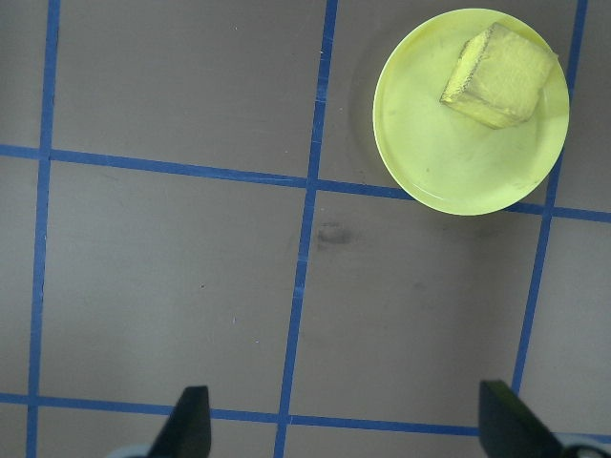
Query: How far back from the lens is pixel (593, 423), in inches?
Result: Somewhere near 18.5 inches.
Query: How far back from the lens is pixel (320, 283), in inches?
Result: The depth is 16.9 inches.
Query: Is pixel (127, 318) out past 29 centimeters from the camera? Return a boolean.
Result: True
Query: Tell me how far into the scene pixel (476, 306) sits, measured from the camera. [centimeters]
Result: It's roughly 44.3 centimeters from the lens.
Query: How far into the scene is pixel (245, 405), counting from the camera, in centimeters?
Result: About 43.9 centimeters from the camera.
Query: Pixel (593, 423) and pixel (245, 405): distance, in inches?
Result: I get 14.6 inches.
